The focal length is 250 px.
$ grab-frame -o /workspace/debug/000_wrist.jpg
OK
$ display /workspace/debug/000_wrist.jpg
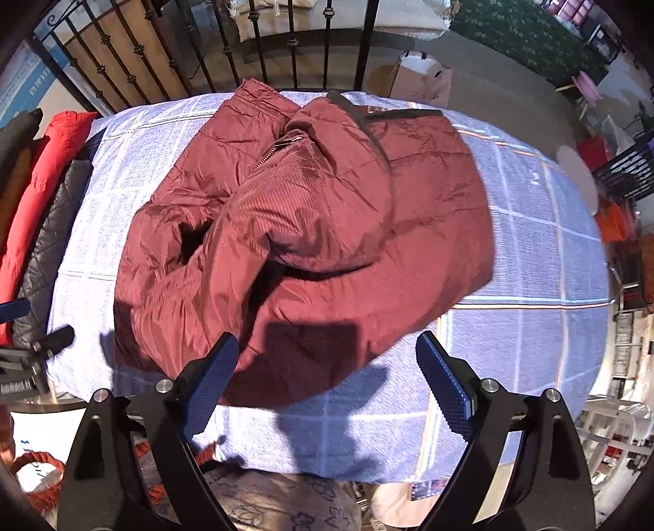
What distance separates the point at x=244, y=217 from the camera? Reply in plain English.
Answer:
The camera is separated from the point at x=244, y=217 by 174 mm.
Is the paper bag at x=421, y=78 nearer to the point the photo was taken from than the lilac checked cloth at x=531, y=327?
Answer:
no
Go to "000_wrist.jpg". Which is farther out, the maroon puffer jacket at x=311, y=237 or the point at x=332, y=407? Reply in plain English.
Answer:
Comparing the point at x=332, y=407 and the maroon puffer jacket at x=311, y=237, the more distant object is the point at x=332, y=407.
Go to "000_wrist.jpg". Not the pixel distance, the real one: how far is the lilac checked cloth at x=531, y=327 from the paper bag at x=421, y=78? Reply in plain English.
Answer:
The estimated distance from the paper bag at x=421, y=78 to the lilac checked cloth at x=531, y=327 is 959 mm.
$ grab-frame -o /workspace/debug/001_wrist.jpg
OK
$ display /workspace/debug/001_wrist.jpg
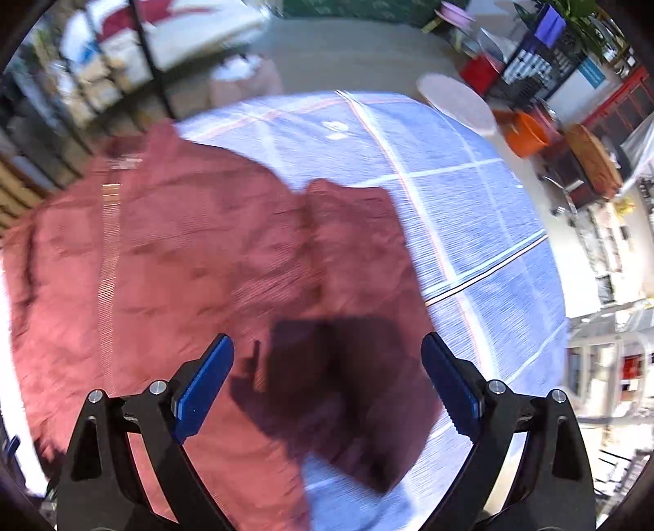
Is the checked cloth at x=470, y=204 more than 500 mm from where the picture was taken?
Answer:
no
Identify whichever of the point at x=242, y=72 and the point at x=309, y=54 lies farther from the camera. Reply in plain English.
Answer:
Out of the point at x=242, y=72 and the point at x=309, y=54, the one further from the camera is the point at x=309, y=54.
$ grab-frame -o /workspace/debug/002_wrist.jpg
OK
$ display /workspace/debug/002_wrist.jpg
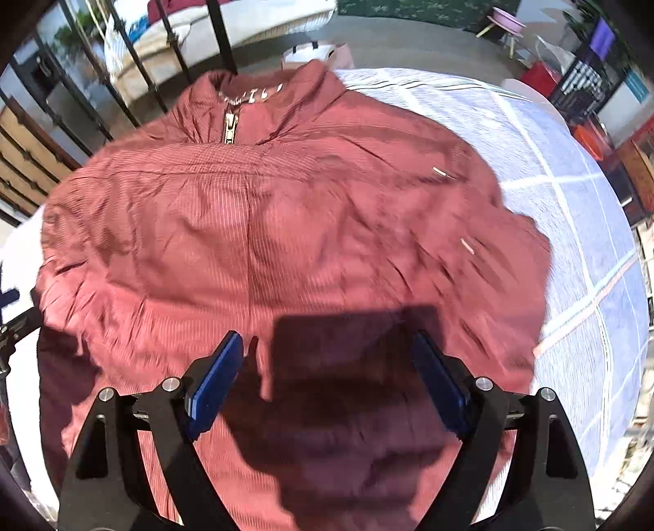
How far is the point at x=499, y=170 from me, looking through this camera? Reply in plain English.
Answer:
The depth at the point at x=499, y=170 is 207 mm.
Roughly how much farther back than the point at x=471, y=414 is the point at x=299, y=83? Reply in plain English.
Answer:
The point at x=299, y=83 sits deeper in the scene than the point at x=471, y=414, by 114 mm.
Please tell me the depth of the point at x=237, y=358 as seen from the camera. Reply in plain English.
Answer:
The point at x=237, y=358 is at a depth of 101 mm.
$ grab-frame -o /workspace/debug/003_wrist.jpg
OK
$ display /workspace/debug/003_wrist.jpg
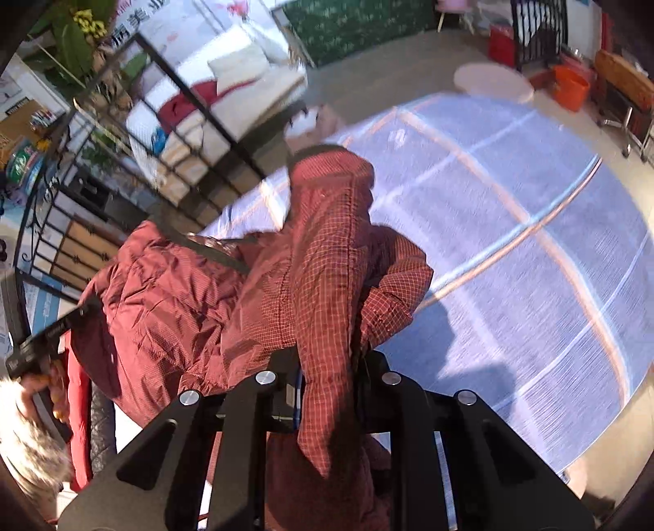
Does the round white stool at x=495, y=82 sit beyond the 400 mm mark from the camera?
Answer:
yes
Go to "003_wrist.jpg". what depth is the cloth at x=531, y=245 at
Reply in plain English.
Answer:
The z-distance from the camera to the cloth at x=531, y=245 is 261 mm.
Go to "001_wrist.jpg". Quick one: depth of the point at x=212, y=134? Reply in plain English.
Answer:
Relative to the camera, the point at x=212, y=134 sits at a depth of 260 mm.
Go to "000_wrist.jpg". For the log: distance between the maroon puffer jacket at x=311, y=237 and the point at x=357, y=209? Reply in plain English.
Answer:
The direct distance between the maroon puffer jacket at x=311, y=237 and the point at x=357, y=209 works out to 52 mm.
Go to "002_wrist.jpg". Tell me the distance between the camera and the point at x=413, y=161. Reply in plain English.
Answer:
The depth at the point at x=413, y=161 is 168 mm.
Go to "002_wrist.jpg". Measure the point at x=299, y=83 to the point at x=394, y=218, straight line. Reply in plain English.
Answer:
The point at x=299, y=83 and the point at x=394, y=218 are 146 mm apart.
